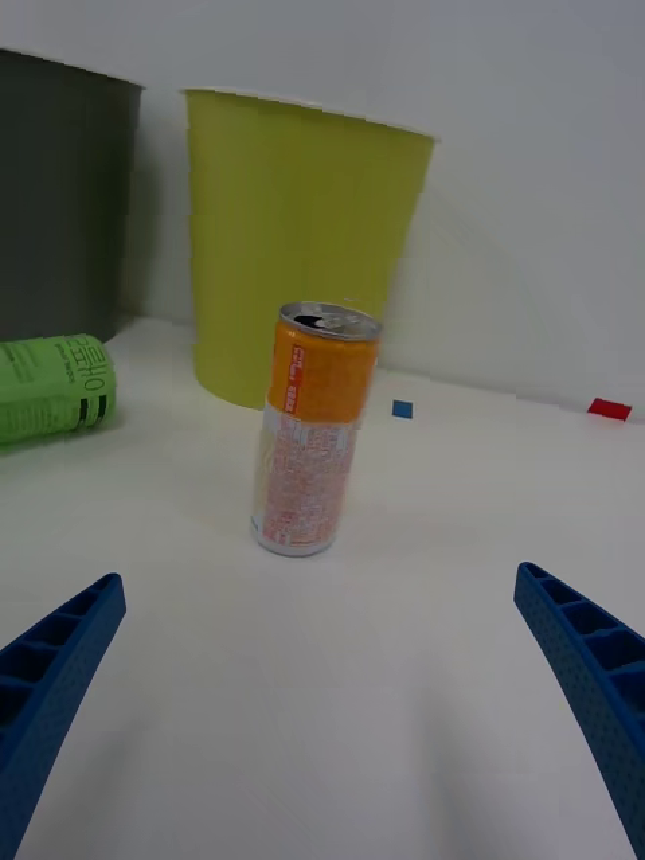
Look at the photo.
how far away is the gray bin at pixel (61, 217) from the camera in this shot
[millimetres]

approximately 423 mm

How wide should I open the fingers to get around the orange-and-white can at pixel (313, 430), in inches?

approximately 1.9 in

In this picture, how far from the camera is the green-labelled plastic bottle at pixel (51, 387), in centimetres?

approximately 32.8 cm

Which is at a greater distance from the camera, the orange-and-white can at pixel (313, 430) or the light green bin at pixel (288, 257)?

the light green bin

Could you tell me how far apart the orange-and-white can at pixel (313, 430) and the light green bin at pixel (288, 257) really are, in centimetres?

approximately 17.9 cm

